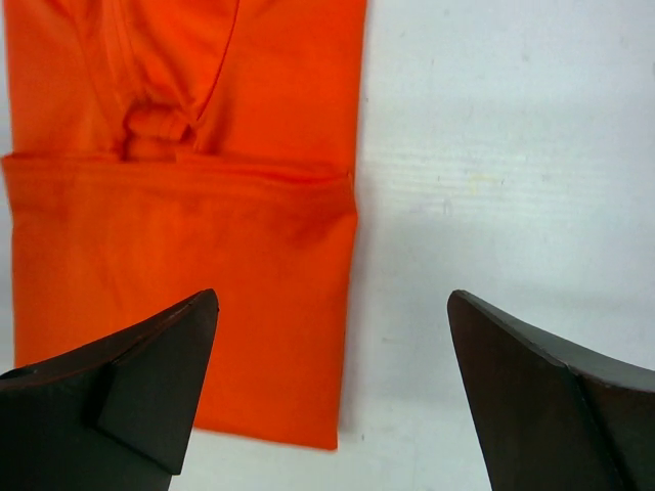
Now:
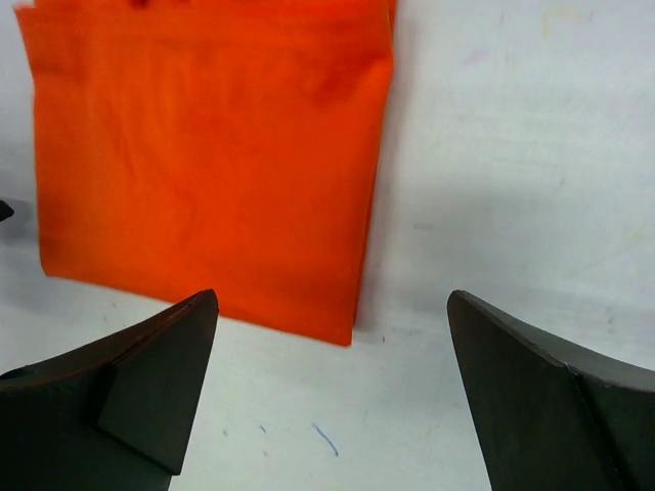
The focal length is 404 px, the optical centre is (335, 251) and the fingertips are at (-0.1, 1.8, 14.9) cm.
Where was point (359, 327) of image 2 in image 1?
[342, 430]
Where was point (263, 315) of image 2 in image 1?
[251, 427]
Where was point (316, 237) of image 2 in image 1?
[299, 354]
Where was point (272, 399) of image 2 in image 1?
out of view
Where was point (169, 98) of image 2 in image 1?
[156, 238]
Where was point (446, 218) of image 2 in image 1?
[409, 332]
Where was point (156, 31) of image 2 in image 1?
[142, 182]
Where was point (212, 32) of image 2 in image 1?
[197, 185]
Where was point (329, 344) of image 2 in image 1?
[315, 449]
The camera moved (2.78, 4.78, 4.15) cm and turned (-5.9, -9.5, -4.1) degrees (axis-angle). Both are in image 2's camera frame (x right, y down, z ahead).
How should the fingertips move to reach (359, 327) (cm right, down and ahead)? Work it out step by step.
In image 1: (342, 430)
Lens distortion: small
With the camera's turn undone = (342, 430) rotated by (5.9, 9.5, 4.1) degrees = (397, 387)
Disparity in y = 387 - 327 = 60 px
Pixels from centre = 387 - 251 = 136 px
Depth = (focal length × move down - pixels from centre × move ahead) / disparity = (404 × 4.78 - 136 × 4.15) / 60 = (1931.12 - 564.4) / 60 = 1366.72 / 60 = 22.8 cm
Right of the camera = (x - centre x) × depth / focal length = (359 - 335) × 22.8 / 404 = 1.4 cm
Down from the camera = (y - centre y) × depth / focal length = (327 - 251) × 22.8 / 404 = 4.3 cm
From the fingertips = (right, down, depth) - fingertips = (1.4, 4.3, 22.8) - (-0.1, 1.8, 14.9) = (1.5, 2.5, 7.9) cm
Between the fingers? no
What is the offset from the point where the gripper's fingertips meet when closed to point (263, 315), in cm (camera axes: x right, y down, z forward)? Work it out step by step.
In image 1: (251, 427)
Lens distortion: small
With the camera's turn undone = (251, 427) rotated by (5.9, 9.5, 4.1) degrees = (311, 373)
Disparity in y = 373 - 315 = 58 px
Pixels from centre = 373 - 251 = 122 px
Depth = (focal length × move down - pixels from centre × move ahead) / disparity = (404 × 4.78 - 122 × 4.15) / 58 = (1931.12 - 506.3) / 58 = 1424.82 / 58 = 24.6 cm
Right of the camera = (x - centre x) × depth / focal length = (263 - 335) × 24.6 / 404 = -4.4 cm
Down from the camera = (y - centre y) × depth / focal length = (315 - 251) × 24.6 / 404 = 3.9 cm
From the fingertips = (right, down, depth) - fingertips = (-4.4, 3.9, 24.6) - (-0.1, 1.8, 14.9) = (-4.3, 2.1, 9.7) cm
Between the fingers? no
